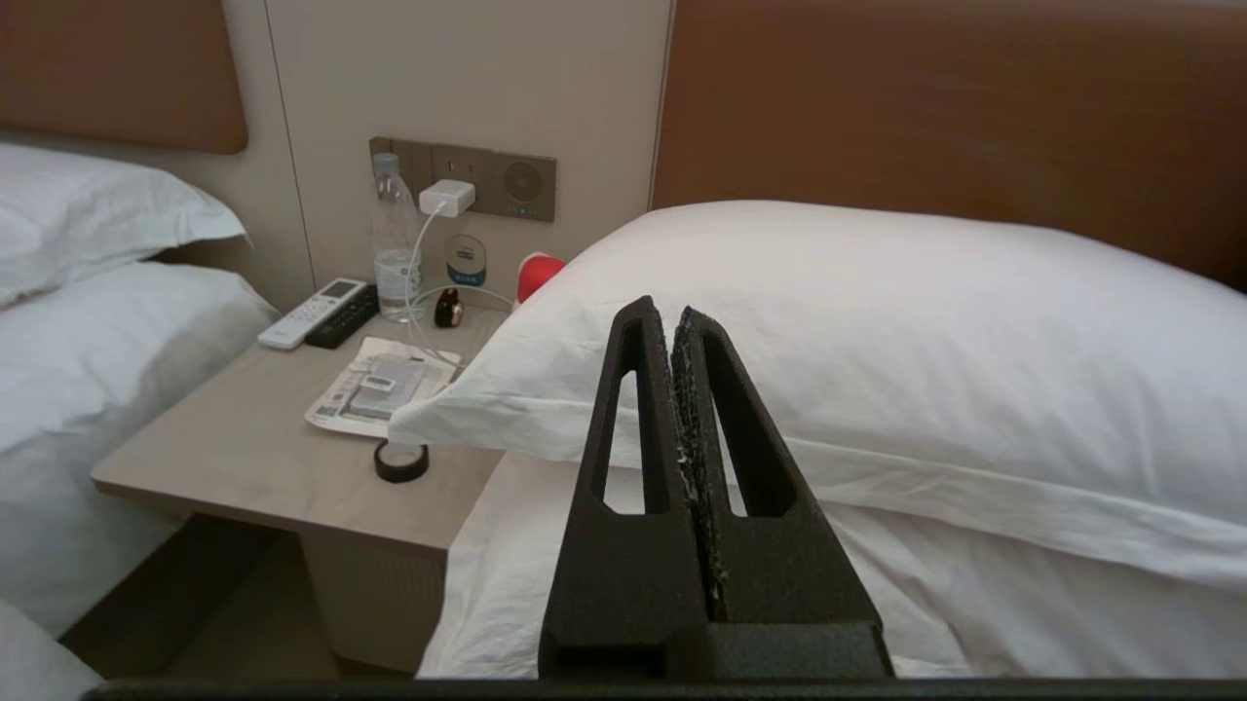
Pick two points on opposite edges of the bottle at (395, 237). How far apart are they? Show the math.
Actual size ≈ 23.8 cm
Edge pixels: (393, 321), (398, 162)
Size in the image = √((398 − 393)² + (321 − 162)²) = 159 px
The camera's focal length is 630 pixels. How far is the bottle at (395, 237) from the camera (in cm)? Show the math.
Distance from the camera = focal length × actual size ÷ size in the image = 630 × 23.8 ÷ 159 = 94.3 cm
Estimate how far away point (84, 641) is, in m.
0.867
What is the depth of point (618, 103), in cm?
84.5
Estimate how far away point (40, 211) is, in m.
0.801
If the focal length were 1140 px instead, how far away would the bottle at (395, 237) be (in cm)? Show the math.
Distance from the camera = focal length × actual size ÷ size in the image = 1140 × 23.8 ÷ 159 = 170.6 cm
